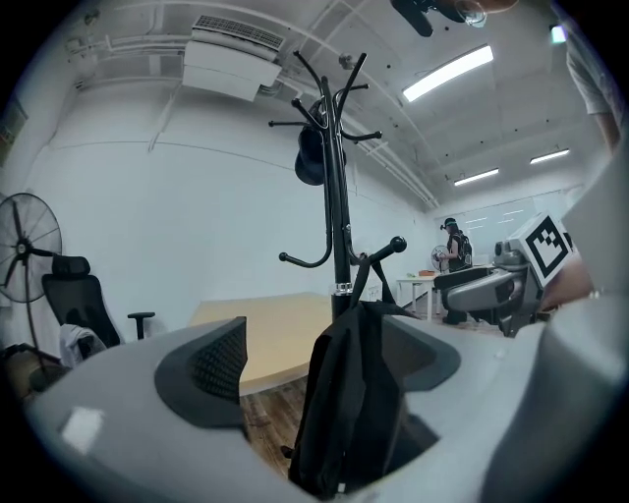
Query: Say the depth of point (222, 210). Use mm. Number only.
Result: 1141
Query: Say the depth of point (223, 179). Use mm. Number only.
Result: 1162
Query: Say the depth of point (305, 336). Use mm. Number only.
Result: 522
